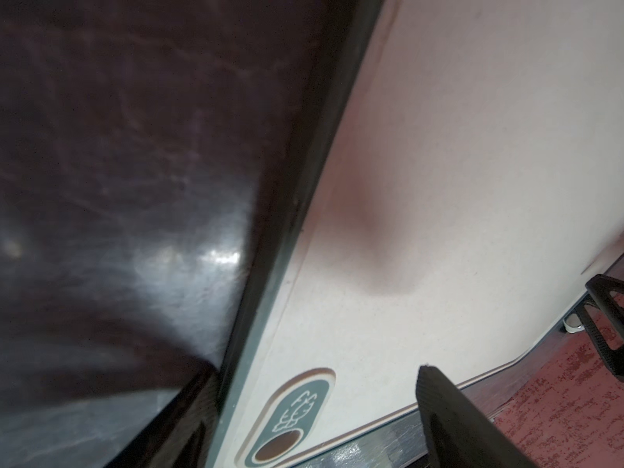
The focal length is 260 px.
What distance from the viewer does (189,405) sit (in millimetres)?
76

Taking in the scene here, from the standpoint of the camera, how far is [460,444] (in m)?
0.068

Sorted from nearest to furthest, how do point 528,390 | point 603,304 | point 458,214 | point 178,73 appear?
point 178,73
point 458,214
point 603,304
point 528,390

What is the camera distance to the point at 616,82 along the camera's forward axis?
0.290 feet

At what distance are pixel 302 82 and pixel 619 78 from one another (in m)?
0.116

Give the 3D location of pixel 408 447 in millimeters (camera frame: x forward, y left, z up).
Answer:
(357, -133, -274)

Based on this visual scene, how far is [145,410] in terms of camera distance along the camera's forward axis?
0.303 feet

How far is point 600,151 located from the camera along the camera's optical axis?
110 millimetres

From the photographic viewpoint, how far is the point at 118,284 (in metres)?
0.065

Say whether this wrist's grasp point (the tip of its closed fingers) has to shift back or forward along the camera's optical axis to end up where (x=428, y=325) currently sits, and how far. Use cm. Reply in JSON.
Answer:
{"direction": "forward", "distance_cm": 3.7}

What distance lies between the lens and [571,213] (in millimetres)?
134

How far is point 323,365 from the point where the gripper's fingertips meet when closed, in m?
0.023

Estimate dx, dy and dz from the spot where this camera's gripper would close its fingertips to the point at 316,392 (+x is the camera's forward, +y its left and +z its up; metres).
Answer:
(0.032, 0.001, -0.023)

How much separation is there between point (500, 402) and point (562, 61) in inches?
28.81

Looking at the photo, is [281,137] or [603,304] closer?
[281,137]

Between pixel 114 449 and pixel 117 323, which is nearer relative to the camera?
pixel 117 323

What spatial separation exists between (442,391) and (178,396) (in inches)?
3.08

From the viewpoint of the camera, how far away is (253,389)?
0.102 meters

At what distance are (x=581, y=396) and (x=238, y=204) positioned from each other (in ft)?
2.834

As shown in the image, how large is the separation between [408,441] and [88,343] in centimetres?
38.6

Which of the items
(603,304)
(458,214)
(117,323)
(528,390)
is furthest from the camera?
(528,390)

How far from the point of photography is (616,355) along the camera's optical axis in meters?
0.270

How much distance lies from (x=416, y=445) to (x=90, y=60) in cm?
49.2

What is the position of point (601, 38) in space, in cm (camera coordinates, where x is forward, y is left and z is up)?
(7.4, -8.6, 5.4)

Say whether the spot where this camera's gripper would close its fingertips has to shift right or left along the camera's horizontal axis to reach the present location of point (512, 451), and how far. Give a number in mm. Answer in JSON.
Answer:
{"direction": "right", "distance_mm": 43}

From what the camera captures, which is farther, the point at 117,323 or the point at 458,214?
the point at 458,214

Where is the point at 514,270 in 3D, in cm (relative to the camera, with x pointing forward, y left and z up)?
(14.3, -11.3, -1.9)
